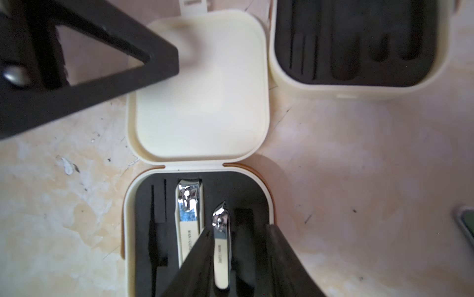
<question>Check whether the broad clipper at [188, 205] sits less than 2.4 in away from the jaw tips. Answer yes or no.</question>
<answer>yes</answer>
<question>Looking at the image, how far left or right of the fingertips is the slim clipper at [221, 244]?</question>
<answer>left by 0.4 in</answer>
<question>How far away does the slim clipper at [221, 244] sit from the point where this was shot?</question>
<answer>4.6 in</answer>
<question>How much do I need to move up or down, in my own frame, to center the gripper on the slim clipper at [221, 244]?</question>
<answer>down by 0.8 in</answer>
